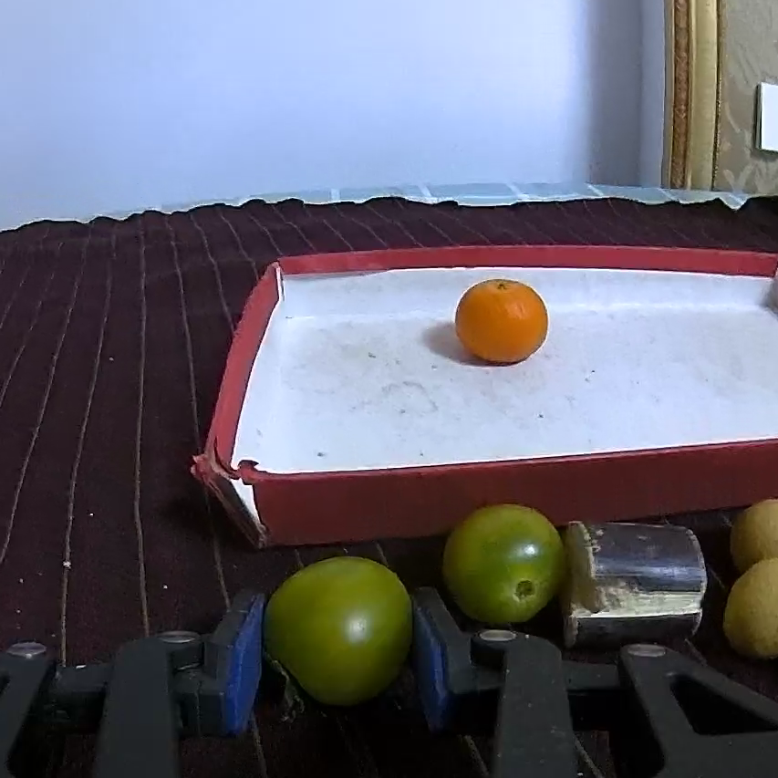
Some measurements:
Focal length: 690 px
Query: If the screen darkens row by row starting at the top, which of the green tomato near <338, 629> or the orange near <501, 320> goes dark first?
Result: The orange
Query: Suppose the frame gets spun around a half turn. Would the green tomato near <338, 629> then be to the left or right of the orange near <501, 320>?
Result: Right
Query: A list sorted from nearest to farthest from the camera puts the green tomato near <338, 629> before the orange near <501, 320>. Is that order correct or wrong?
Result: Correct
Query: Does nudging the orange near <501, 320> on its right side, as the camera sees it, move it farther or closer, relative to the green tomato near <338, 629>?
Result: Closer
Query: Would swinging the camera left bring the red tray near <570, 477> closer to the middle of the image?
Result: No
